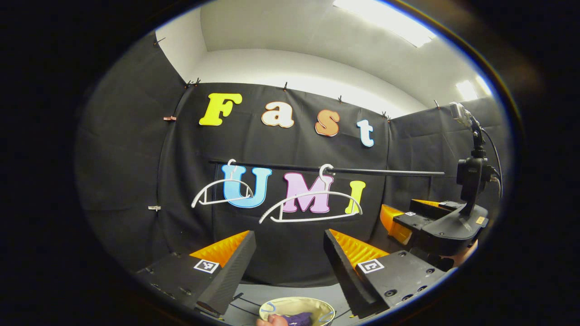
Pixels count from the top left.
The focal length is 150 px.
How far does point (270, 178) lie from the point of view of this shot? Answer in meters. 0.928 m.
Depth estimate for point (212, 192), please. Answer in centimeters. 84.4 cm.
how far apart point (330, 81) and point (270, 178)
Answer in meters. Best guess: 1.347 m.
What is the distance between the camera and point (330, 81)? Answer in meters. That's 1.310 m.
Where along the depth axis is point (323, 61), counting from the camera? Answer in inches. Roughly 53.1 in.
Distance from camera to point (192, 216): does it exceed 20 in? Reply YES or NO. YES
